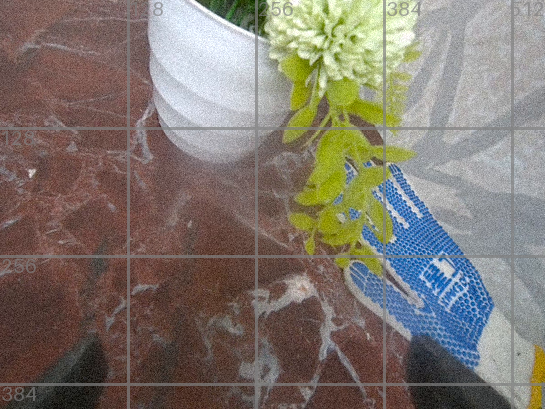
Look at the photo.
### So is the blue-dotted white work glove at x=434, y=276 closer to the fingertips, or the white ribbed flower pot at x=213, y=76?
The white ribbed flower pot — that one's closer.

